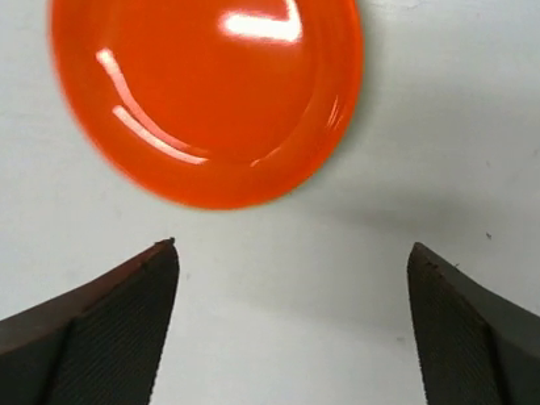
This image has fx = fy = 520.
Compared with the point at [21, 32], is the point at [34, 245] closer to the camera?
no
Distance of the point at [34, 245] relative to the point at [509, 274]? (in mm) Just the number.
276
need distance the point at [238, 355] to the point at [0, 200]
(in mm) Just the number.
172
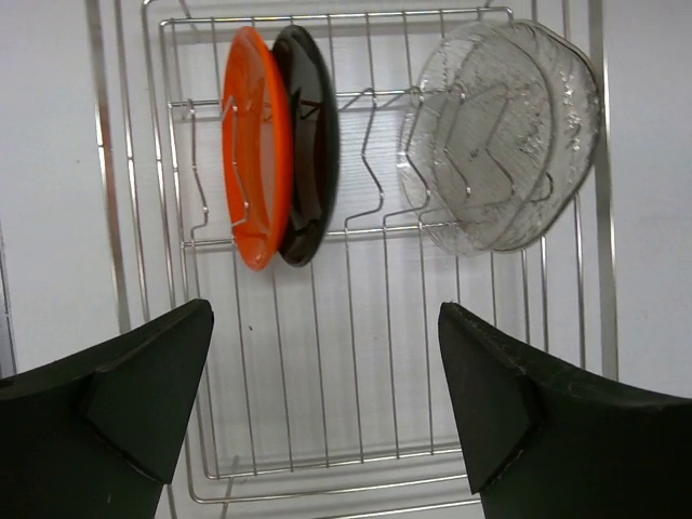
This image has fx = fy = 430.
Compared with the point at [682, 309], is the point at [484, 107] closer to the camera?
yes
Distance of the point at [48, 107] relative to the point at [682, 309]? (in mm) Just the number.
584
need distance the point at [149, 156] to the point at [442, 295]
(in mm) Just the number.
273
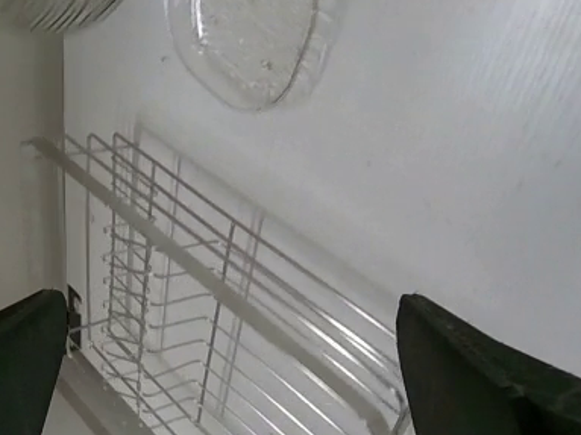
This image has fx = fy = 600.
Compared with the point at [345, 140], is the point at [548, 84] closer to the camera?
yes
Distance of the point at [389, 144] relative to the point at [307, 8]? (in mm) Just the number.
108
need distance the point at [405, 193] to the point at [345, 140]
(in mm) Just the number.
57
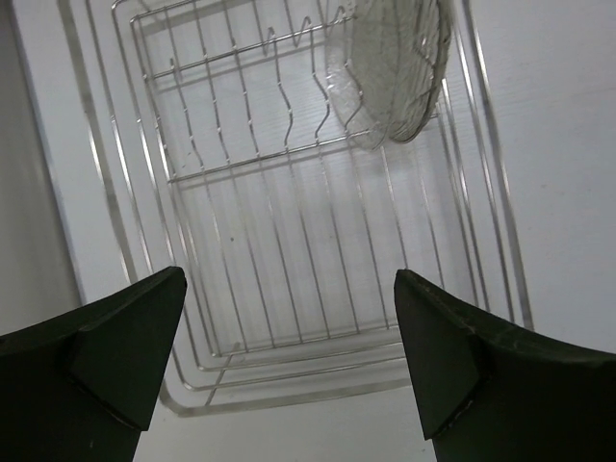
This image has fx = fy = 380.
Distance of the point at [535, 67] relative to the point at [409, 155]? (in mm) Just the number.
141
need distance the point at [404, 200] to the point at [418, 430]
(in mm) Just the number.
250
